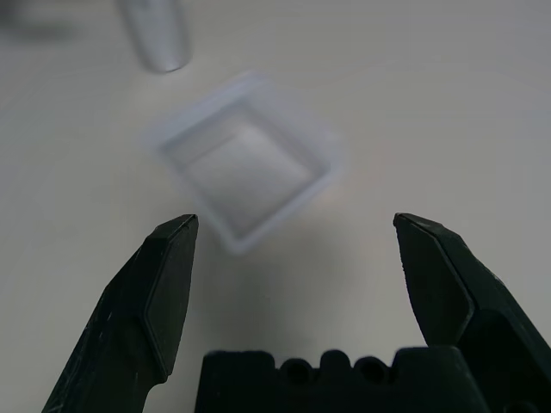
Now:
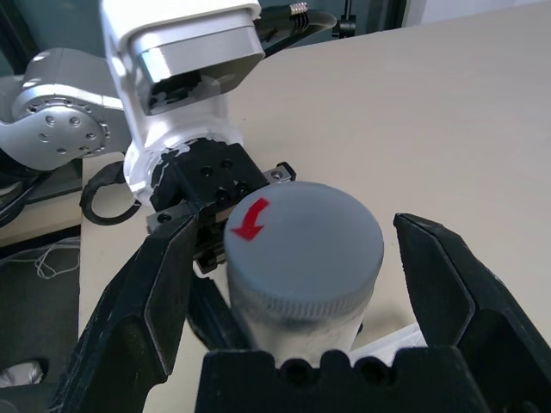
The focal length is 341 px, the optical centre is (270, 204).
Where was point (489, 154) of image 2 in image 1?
out of view
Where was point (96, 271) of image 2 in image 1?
out of view
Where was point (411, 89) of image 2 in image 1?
out of view
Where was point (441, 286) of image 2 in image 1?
on the gripper
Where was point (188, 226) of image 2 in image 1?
on the gripper
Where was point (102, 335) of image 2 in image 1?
on the gripper
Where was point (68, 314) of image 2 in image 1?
out of view
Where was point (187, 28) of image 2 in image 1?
out of view
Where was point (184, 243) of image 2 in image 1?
on the gripper
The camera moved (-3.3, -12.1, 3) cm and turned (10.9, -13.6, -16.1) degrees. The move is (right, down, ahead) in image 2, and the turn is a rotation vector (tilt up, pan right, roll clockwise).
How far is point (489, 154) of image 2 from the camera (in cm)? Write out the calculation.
Same point in image 1: out of view, so can't triangulate
Depth by eye ≈ 42.5 cm
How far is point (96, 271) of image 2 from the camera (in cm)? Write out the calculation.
Same point in image 1: out of view, so can't triangulate
Depth by eye ≈ 32.7 cm
